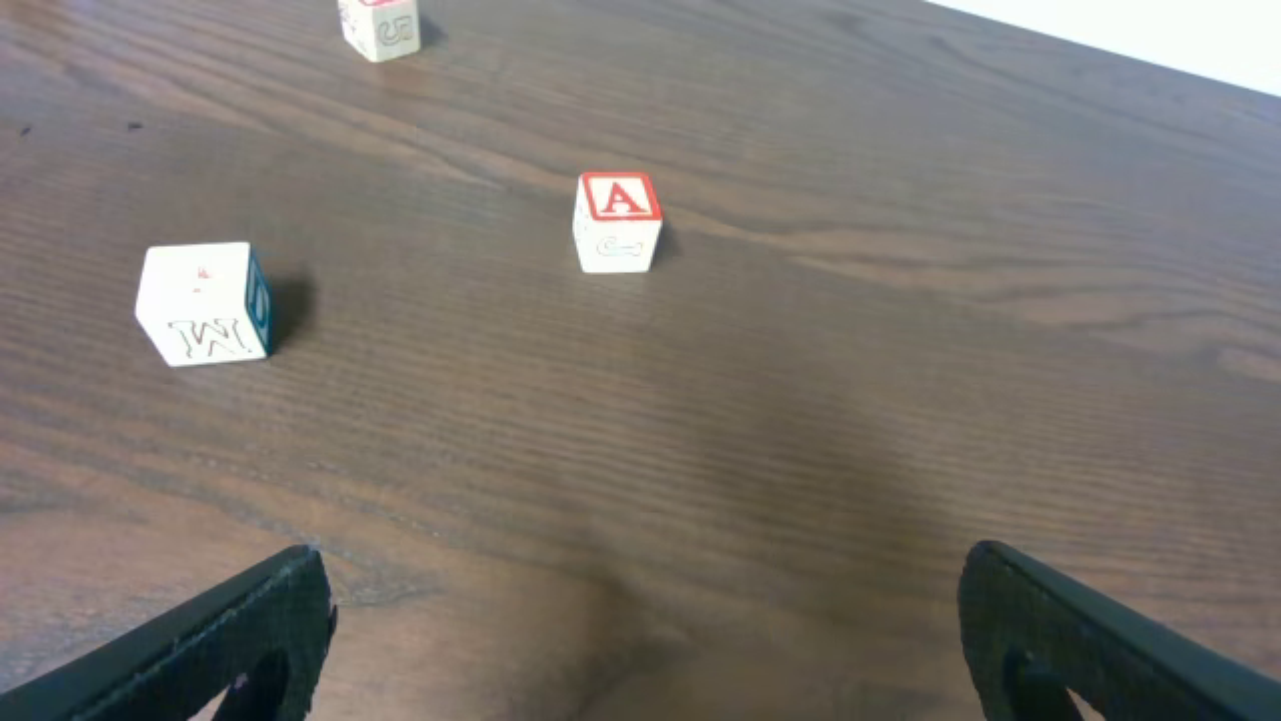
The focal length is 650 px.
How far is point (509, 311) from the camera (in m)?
0.258
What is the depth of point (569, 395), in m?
0.240
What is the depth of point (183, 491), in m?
0.195
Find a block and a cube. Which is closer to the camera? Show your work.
Block: pixel (203, 309), depth: about 20.3 cm
Cube: pixel (381, 43), depth: about 33.3 cm
Depths: 20.3 < 33.3
Answer: block
